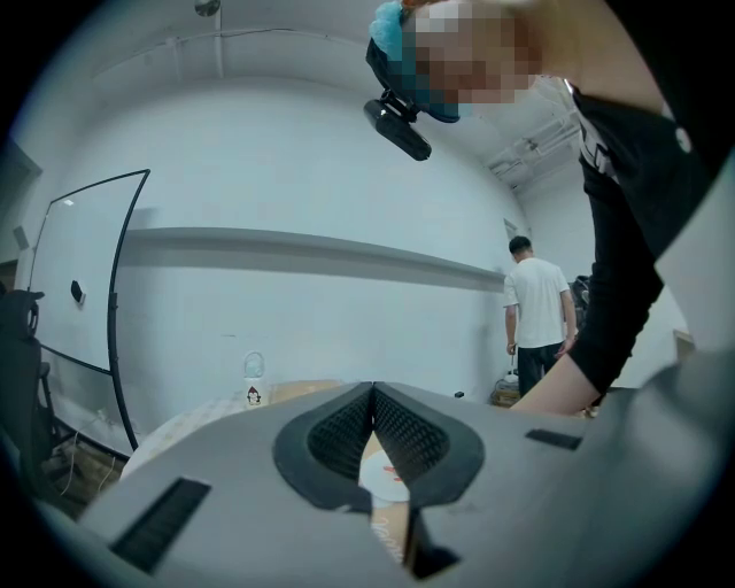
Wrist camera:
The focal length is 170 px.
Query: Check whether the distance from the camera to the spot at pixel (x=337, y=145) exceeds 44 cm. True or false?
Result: true
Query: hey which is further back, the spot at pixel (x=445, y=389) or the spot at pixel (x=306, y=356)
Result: spot at pixel (x=445, y=389)
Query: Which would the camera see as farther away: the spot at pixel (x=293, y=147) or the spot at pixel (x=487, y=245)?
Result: spot at pixel (x=487, y=245)
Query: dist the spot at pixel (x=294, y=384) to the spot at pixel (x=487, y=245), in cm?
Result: 180.2
